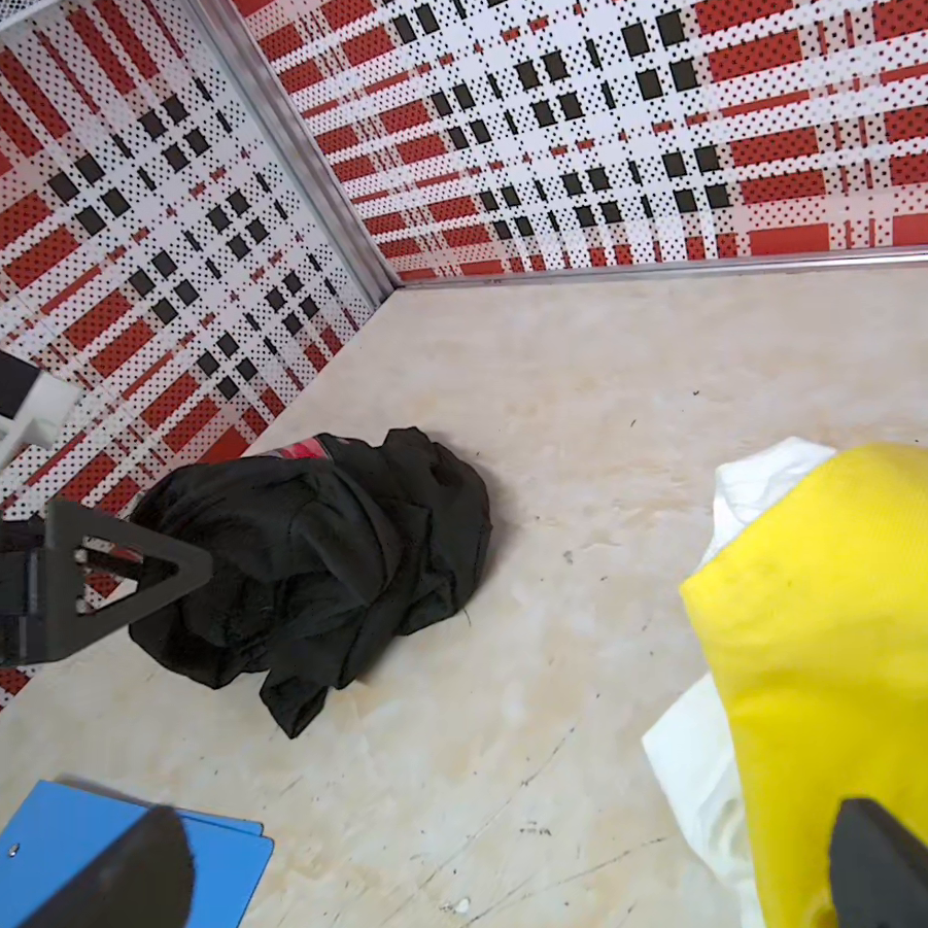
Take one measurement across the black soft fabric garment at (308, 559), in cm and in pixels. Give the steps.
Physical size ≈ 15.1 cm
Edges: (232, 461), (379, 652)
Apparent size = sqrt((379 - 232)^2 + (652 - 461)^2) = 241 px
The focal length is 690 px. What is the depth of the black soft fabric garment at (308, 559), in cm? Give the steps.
Distance from the camera = focal length * physical size / apparent size = 690 * 15.1 / 241 = 43.2 cm
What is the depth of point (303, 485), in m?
0.446
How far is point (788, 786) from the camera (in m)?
0.236
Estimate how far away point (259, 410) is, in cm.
83.6
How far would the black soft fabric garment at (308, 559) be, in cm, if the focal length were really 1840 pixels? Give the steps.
Distance from the camera = focal length * physical size / apparent size = 1840 * 15.1 / 241 = 115.3 cm
